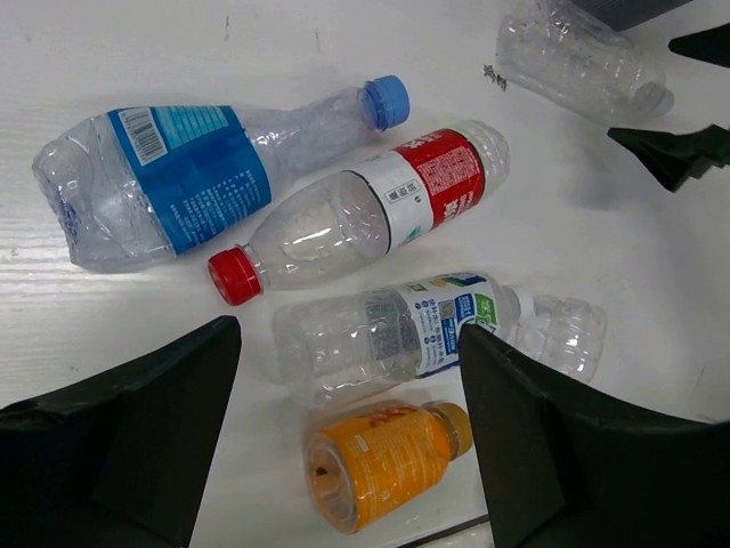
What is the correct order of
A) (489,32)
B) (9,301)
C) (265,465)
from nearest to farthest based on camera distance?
(9,301)
(265,465)
(489,32)

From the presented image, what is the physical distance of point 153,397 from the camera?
0.091 m

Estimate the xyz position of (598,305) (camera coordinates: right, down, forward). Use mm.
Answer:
(241, 28, 460)

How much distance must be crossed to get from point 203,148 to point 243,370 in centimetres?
13.7

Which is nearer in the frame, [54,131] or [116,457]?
[116,457]

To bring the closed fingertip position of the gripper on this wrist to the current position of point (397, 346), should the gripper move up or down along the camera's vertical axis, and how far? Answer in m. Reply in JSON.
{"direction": "down", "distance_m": 0.026}

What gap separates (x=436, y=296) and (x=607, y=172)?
312 millimetres

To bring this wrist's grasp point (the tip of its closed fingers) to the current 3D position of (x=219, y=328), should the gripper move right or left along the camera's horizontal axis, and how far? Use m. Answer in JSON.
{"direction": "left", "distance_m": 0.037}

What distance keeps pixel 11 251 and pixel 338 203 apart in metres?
0.175

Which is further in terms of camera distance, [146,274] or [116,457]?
[146,274]

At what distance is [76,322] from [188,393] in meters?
0.179

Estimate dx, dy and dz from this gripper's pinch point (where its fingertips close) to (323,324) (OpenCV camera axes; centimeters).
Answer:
(-2.0, 1.2, 12.7)

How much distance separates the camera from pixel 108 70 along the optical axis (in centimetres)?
25.6

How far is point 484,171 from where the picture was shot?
306mm

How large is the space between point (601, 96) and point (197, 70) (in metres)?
0.415

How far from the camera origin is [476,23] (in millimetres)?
395

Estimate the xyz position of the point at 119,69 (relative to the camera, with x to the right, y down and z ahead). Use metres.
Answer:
(-0.144, -0.122, 0.259)

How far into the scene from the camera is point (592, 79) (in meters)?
0.470

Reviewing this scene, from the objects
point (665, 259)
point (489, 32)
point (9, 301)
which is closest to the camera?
point (9, 301)

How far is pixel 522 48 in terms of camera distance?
16.62 inches

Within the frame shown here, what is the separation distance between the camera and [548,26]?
0.440 metres

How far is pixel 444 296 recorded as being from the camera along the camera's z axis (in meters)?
0.288

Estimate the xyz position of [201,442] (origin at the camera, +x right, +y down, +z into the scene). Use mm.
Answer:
(-43, 43, 117)

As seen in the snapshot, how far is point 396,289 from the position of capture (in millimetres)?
288

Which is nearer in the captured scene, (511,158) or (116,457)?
(116,457)

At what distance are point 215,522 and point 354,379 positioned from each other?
12.3cm

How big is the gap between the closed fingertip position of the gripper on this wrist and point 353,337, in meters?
0.129
